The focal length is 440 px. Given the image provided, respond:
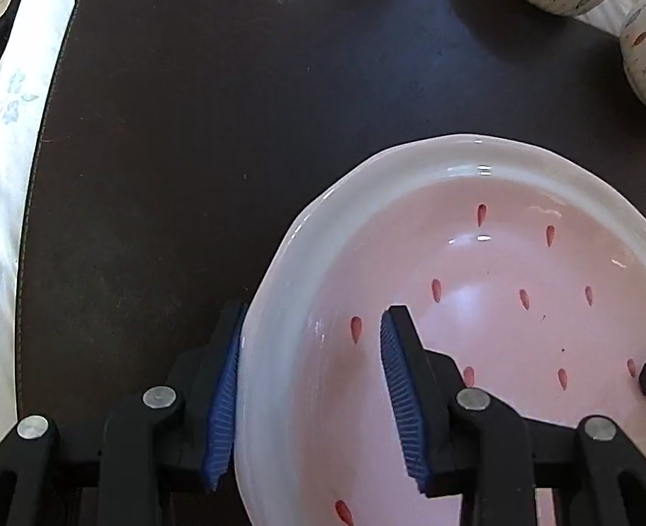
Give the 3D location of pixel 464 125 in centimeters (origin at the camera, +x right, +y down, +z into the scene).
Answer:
(7.5, -7.1, 21.2)

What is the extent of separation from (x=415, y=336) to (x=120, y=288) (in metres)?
0.122

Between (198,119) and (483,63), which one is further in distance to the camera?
(483,63)

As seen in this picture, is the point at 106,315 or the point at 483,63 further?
the point at 483,63

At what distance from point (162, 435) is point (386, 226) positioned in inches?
3.56

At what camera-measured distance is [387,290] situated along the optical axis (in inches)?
5.81

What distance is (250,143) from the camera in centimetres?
18.5

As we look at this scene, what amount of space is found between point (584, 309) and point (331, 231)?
0.128 m

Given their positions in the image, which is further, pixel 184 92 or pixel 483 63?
pixel 483 63

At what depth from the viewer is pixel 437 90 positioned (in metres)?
0.211

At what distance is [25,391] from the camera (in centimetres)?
15.0

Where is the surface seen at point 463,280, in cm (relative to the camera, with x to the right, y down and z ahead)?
(5.5, 0.8, 16.4)

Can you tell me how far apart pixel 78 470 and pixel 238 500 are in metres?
0.115

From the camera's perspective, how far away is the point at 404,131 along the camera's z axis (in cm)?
20.3

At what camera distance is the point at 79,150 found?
0.167 metres

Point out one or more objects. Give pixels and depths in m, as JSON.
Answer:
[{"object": "dark mat", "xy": [207, 142], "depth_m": 0.180}, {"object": "pink plate", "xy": [510, 262], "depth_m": 0.165}]

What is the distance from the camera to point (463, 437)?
74 millimetres

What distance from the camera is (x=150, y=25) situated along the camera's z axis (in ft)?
0.590
